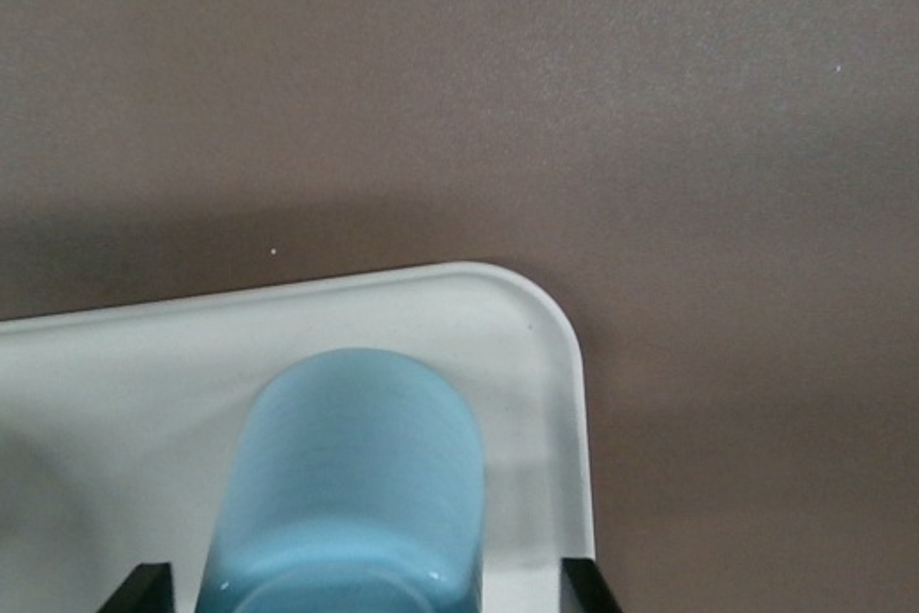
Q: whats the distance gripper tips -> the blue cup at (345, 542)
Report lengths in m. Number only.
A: 0.044
